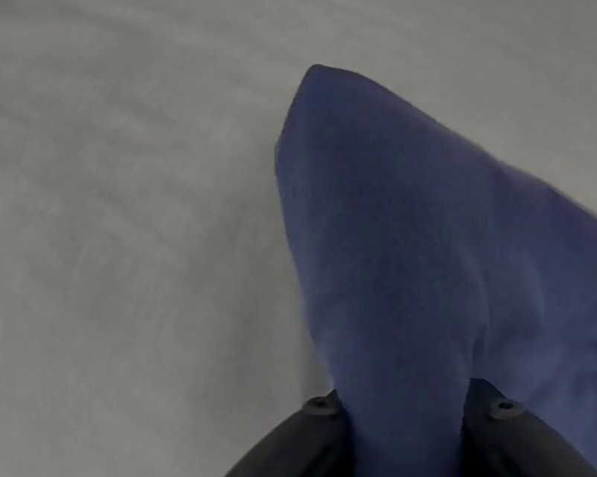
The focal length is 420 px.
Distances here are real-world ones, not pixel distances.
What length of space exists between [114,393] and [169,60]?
0.193 metres

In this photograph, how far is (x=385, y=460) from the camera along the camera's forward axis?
8.7 centimetres

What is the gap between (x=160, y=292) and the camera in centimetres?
20.5

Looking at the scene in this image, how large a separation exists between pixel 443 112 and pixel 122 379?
0.771ft

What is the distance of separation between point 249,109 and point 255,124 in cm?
1.1

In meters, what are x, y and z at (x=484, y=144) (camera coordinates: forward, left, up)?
(0.239, -0.114, 0.058)

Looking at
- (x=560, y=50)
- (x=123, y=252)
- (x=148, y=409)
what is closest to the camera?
(x=148, y=409)

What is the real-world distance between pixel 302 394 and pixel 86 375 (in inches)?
4.16

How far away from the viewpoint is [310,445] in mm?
85

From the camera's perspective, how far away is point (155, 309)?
0.202 metres

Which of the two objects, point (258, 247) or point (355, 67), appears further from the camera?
point (355, 67)

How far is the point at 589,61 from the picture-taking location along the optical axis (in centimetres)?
27.5

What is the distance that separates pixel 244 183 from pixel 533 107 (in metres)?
0.202

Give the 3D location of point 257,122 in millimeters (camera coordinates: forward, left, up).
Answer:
(237, 25, 65)

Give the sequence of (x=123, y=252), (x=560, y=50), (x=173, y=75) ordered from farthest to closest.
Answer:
(x=560, y=50)
(x=173, y=75)
(x=123, y=252)

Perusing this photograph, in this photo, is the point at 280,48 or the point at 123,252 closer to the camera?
the point at 123,252

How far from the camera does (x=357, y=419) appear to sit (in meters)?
0.095

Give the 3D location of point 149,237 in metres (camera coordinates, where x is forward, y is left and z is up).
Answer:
(0.213, 0.077, 0.000)

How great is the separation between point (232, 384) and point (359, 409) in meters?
0.110

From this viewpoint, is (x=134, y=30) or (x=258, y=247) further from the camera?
(x=134, y=30)

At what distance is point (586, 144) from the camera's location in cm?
24.4

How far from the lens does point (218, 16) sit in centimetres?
26.5

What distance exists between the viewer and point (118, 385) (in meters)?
0.189
